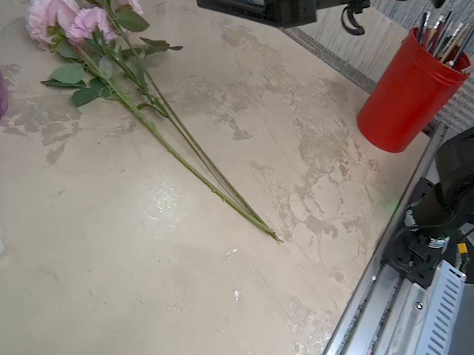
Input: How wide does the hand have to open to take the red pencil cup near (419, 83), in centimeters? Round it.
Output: Around 10 cm, I'd say.
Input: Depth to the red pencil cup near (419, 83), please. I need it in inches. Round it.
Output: Looks like 19 in.
